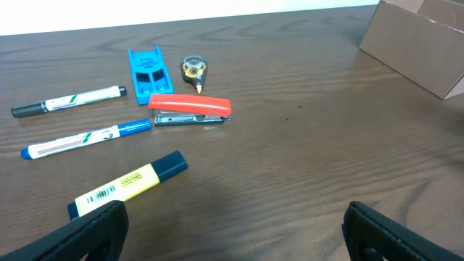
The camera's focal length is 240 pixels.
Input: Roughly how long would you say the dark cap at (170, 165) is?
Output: Roughly 3.2 cm.
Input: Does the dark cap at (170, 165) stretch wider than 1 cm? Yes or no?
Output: Yes.
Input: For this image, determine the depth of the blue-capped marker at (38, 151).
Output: Roughly 26.0 cm.
